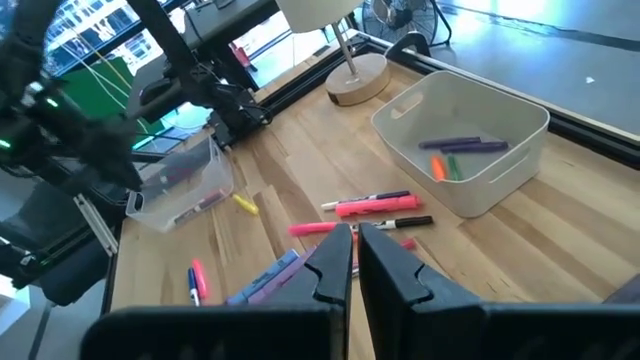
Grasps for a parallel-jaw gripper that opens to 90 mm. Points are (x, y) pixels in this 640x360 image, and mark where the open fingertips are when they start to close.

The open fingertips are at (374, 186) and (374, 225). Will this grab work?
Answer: Yes

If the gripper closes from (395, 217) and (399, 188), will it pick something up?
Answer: No

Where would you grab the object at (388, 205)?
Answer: [[376, 218], [379, 191]]

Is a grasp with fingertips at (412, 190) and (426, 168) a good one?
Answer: Yes

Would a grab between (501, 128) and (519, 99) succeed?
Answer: No

